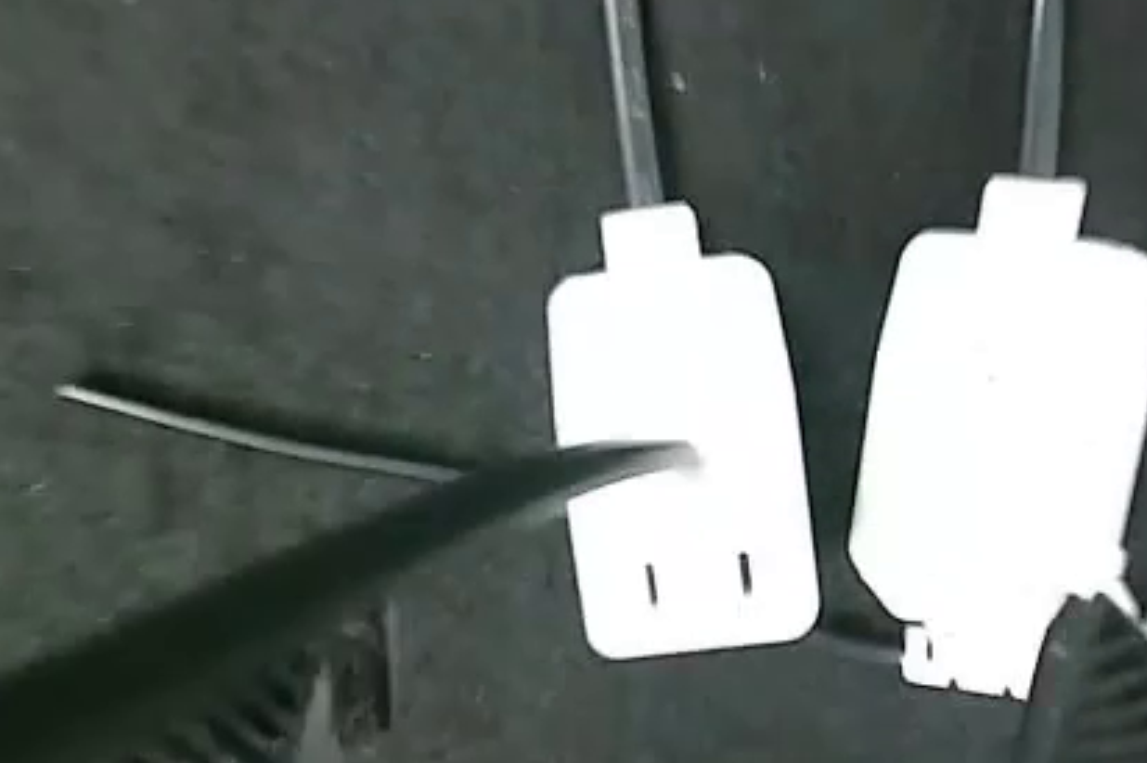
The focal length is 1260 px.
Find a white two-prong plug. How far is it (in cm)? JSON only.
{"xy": [697, 563], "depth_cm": 16.2}
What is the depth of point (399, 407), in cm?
17.8
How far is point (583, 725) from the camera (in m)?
0.190
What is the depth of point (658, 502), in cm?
16.1
